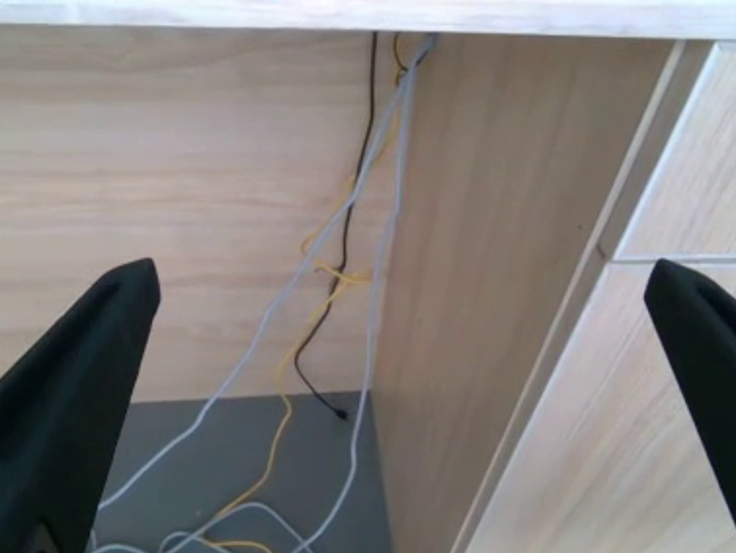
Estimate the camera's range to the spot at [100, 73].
About 0.738 m from the camera.
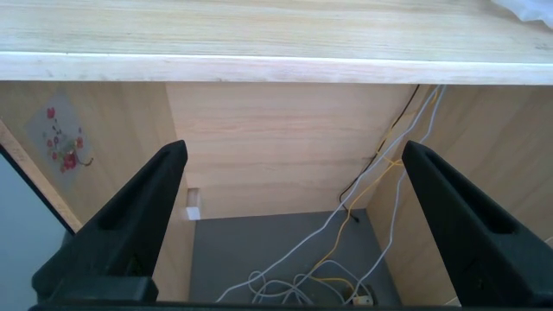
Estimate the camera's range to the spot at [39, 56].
About 0.173 m from the camera.
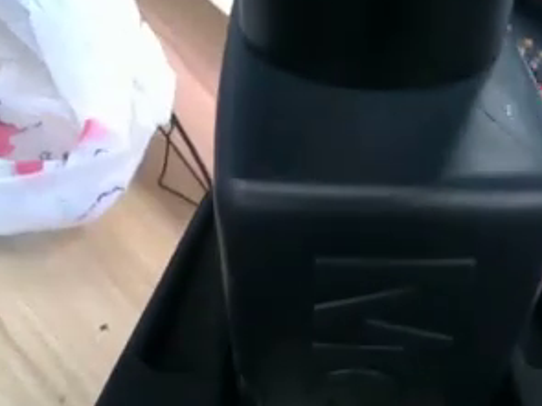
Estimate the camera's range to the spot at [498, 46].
About 0.065 m from the camera.
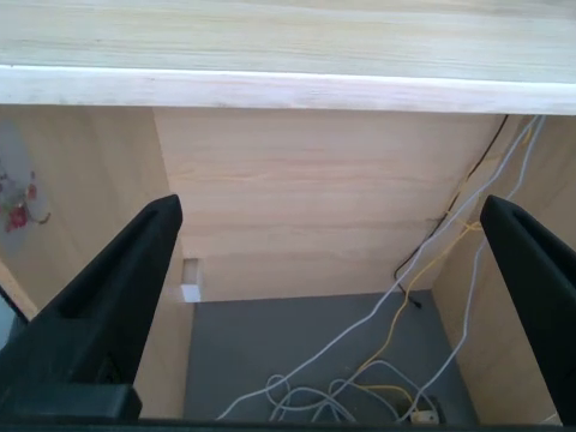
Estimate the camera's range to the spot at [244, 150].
About 0.766 m from the camera.
